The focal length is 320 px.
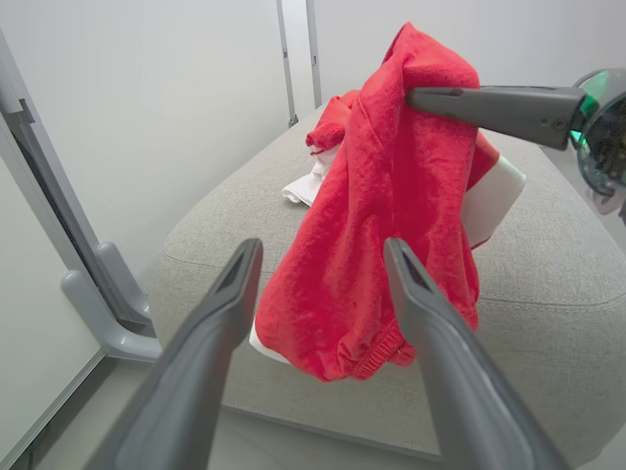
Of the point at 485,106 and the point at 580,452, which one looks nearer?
the point at 485,106

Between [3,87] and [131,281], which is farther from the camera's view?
[131,281]

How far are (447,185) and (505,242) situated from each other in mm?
178

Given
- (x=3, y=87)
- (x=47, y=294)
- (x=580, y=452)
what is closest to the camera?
(x=580, y=452)

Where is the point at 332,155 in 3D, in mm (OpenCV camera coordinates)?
(22, -95, 376)

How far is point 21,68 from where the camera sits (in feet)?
1.479

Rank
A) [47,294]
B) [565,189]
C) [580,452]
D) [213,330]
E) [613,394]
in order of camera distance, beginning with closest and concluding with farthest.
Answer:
[213,330] → [613,394] → [580,452] → [565,189] → [47,294]

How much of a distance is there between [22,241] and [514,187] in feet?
2.003

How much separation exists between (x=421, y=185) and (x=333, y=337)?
0.115 metres

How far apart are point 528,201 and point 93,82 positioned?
698 mm

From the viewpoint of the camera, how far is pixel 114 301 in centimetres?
63.9

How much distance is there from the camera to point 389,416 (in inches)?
13.53

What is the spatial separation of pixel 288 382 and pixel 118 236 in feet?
1.556

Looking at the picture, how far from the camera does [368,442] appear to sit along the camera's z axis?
418 millimetres

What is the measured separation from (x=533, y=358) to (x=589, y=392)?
59 millimetres

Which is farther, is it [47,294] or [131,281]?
[131,281]

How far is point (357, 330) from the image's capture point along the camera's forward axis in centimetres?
20.1

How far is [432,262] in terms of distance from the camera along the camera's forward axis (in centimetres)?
17.0

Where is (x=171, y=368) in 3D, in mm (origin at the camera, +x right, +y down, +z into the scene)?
(-29, 27, 67)

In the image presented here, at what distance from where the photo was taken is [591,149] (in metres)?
0.125

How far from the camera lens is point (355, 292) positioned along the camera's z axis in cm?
20.0

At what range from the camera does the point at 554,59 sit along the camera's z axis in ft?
3.457

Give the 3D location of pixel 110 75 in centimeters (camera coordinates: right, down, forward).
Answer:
(-37.3, -29.4, 58.9)
